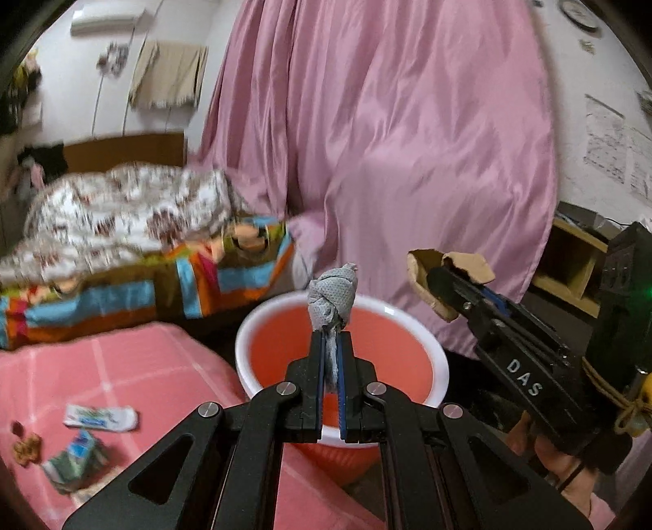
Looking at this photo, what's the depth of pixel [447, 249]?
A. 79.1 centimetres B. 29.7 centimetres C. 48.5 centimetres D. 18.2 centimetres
C

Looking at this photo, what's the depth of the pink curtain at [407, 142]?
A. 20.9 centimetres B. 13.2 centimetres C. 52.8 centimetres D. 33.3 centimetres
C

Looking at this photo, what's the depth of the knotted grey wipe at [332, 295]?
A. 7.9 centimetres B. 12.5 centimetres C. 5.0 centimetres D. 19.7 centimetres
B

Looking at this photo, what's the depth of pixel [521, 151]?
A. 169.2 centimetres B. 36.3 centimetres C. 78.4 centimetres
B

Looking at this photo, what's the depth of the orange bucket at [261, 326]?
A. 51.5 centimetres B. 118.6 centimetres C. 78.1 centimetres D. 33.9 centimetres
D

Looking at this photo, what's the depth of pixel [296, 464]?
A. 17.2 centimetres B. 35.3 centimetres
A

